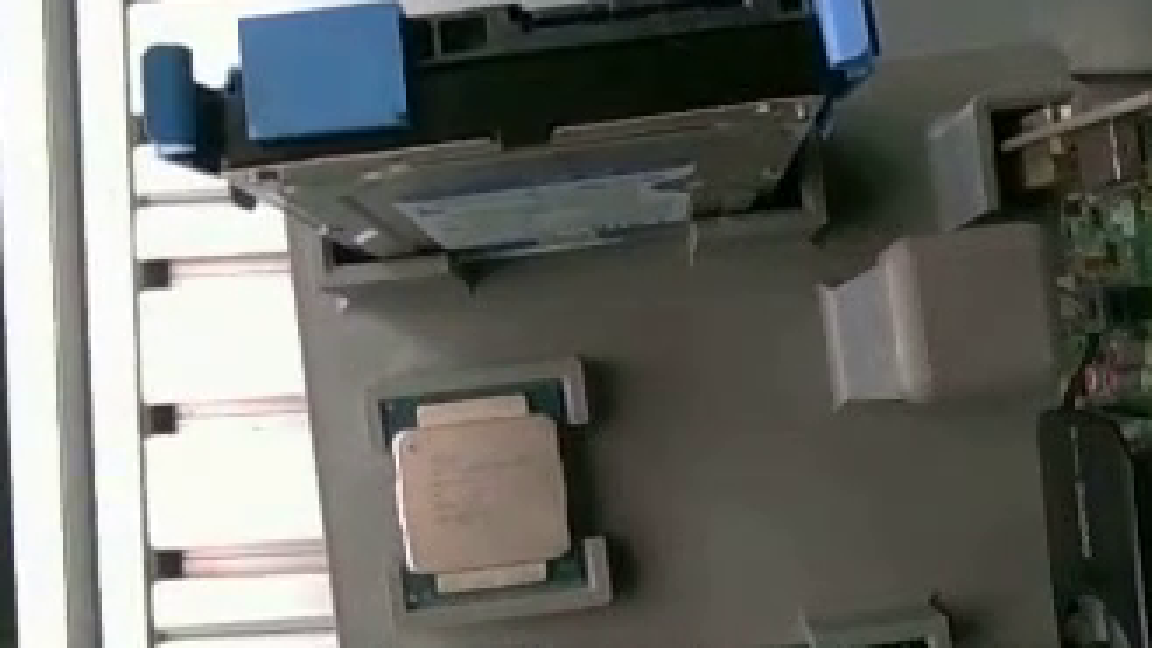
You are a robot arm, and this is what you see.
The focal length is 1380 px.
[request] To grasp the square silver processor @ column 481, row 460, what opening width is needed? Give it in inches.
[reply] Approx. 1.7 inches.
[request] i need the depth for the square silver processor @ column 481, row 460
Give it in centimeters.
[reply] Approx. 35.7 centimeters.
